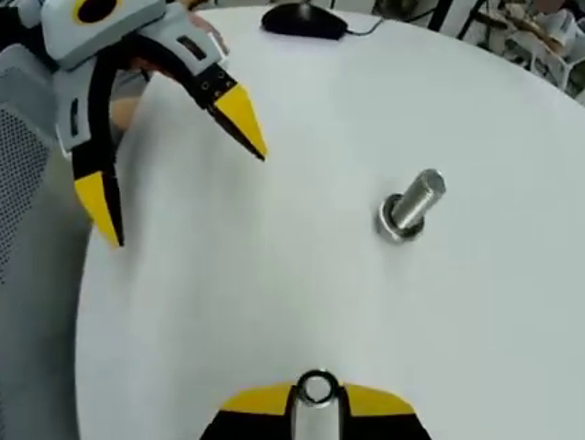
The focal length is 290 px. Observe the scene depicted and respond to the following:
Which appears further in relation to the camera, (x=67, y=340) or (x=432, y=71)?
(x=432, y=71)

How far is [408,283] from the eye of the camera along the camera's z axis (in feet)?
0.644

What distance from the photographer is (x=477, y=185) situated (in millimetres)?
239

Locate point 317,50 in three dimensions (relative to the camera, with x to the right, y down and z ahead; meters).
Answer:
(0.027, -0.209, 0.310)

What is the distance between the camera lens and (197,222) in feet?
0.684

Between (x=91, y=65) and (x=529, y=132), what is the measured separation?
0.477 m

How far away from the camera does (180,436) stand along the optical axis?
144 mm

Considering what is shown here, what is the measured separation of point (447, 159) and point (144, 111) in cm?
30.3

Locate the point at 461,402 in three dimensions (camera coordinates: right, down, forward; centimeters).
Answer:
(12.6, 13.2, 15.8)

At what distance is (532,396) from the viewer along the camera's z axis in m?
0.155

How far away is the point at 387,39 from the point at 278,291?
370mm

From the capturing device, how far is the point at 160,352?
168mm

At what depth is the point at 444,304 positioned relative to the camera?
190 mm

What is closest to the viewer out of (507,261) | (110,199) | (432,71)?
(110,199)

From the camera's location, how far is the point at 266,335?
17.7 centimetres

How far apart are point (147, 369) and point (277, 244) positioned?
0.423 feet

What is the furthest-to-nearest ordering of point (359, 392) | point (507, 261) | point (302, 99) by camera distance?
1. point (302, 99)
2. point (507, 261)
3. point (359, 392)

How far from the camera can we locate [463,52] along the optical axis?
357 mm

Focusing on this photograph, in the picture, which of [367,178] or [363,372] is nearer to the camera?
[363,372]

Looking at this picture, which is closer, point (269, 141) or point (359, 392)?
point (359, 392)

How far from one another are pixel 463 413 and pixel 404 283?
0.116 m

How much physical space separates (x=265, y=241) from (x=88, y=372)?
0.563ft

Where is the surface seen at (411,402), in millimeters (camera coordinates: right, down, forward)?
(83, 124, 160)
